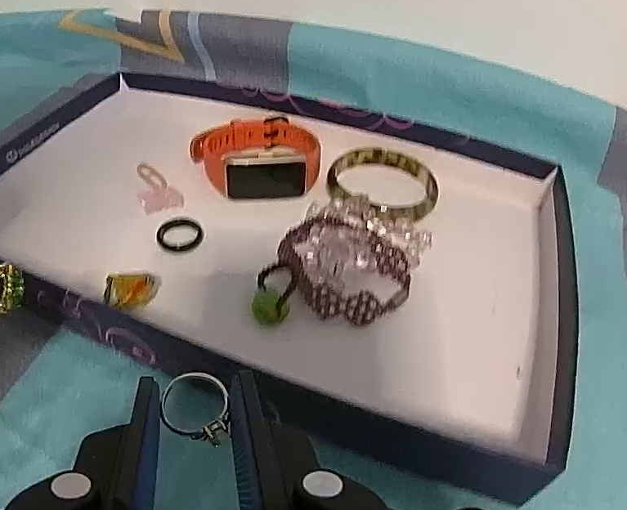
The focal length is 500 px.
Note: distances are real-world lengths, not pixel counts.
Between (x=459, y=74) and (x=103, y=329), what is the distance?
0.294 meters

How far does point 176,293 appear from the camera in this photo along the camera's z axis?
0.692ft

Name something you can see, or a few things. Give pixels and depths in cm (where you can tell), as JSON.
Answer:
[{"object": "black ring", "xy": [179, 236]}, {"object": "dark tray", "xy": [562, 324], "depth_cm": 18.8}, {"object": "beaded bracelet", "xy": [345, 275]}, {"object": "amber ring", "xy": [132, 289]}, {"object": "bangle", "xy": [386, 185]}, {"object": "orange watch", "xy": [255, 161], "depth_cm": 24.9}]

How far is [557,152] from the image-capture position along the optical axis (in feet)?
1.100

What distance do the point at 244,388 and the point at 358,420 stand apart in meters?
0.052

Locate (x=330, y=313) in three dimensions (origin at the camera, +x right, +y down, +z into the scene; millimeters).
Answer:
(7, 24, 206)

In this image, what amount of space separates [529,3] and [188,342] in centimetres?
32.0

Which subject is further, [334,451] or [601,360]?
[601,360]

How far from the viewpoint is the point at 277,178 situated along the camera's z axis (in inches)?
10.04

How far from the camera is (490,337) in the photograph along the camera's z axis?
0.678ft

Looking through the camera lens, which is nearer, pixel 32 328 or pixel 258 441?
pixel 258 441

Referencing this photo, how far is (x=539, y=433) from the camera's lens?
16.2cm

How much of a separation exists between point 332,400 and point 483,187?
18.5 cm

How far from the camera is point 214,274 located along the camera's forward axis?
0.221 meters

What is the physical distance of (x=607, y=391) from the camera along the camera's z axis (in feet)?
0.618

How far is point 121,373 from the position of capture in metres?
0.179

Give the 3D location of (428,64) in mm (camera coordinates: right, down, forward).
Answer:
(89, -136, 343)

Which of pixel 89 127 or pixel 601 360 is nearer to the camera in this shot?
pixel 601 360
